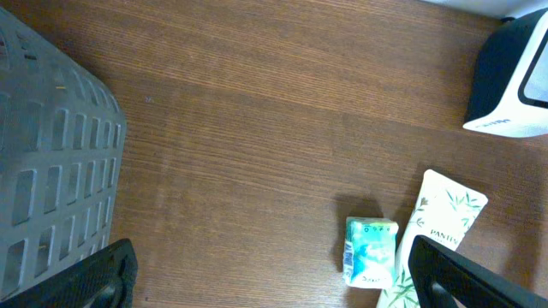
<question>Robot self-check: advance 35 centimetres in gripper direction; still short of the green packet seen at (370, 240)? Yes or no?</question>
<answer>No</answer>
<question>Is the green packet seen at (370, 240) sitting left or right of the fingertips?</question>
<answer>Right</answer>
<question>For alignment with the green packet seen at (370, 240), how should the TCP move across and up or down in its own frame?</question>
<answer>Right: 10.3 centimetres and down: 14.3 centimetres</answer>
